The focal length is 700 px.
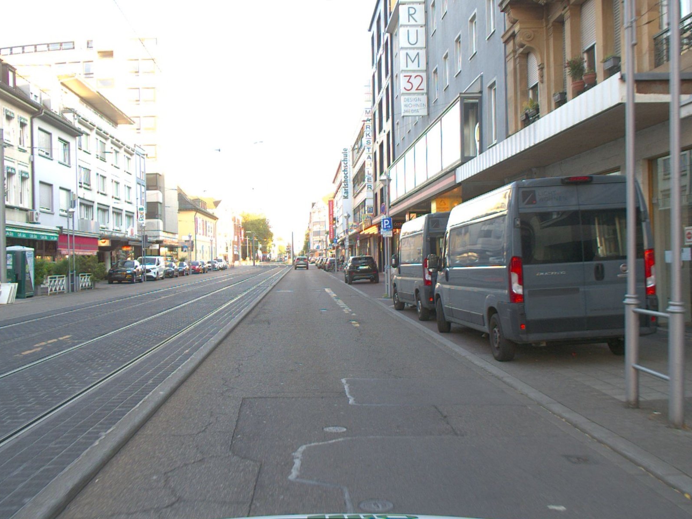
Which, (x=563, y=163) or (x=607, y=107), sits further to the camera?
(x=563, y=163)

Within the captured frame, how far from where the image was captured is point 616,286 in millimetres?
9463

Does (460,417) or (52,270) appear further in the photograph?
(52,270)

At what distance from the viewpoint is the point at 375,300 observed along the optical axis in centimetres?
2491

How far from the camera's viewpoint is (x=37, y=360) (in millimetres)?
10264

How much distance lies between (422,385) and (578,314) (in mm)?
2547

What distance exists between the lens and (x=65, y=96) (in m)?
53.1

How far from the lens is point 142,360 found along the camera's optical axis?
1002cm

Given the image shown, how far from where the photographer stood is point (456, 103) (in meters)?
26.1

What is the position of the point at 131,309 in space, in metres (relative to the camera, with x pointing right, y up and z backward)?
(-6.40, -1.43, -20.65)

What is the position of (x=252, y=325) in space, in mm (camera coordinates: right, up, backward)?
(-2115, -1424, -15713)

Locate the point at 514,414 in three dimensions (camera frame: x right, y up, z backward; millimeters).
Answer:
(1690, -1482, -7067)

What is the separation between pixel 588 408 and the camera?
7.06m

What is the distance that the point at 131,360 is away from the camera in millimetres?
10034

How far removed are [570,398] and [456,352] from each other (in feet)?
13.0

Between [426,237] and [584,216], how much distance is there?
683 centimetres

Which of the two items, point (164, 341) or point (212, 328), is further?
point (212, 328)

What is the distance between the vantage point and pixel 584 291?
9.53m

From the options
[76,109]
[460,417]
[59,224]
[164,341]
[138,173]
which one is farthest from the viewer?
[138,173]

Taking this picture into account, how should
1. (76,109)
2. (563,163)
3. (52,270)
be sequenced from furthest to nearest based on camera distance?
(76,109) > (52,270) > (563,163)

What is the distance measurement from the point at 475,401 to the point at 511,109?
16037mm

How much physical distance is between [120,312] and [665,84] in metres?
14.9

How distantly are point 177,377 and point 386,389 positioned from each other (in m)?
2.51
